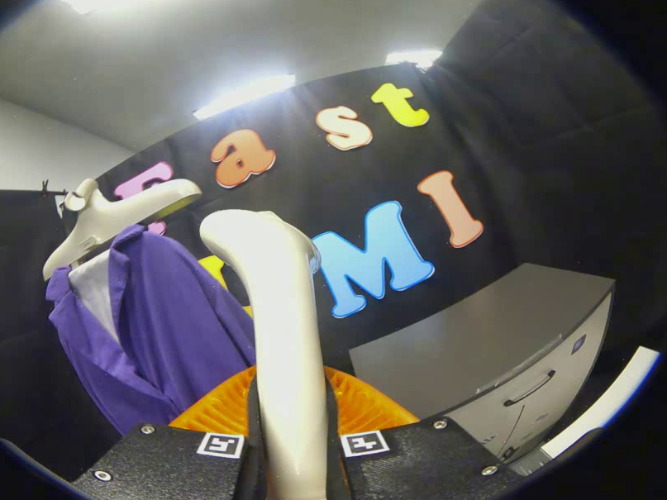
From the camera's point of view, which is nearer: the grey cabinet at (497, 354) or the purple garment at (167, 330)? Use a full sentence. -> Between the purple garment at (167, 330) and the grey cabinet at (497, 354), the nearer to the camera turns out to be the purple garment.
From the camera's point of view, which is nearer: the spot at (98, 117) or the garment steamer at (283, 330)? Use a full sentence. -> Between the garment steamer at (283, 330) and the spot at (98, 117), the nearer to the camera turns out to be the garment steamer at (283, 330).
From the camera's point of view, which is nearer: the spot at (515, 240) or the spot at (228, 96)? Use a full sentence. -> Between the spot at (228, 96) and the spot at (515, 240), the nearer to the camera turns out to be the spot at (515, 240).
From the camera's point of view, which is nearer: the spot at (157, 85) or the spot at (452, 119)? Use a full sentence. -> Between the spot at (452, 119) and the spot at (157, 85), the nearer to the camera turns out to be the spot at (452, 119).
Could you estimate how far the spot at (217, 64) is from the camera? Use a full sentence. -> From where the picture was taken, the spot at (217, 64) is about 6.7 feet away.
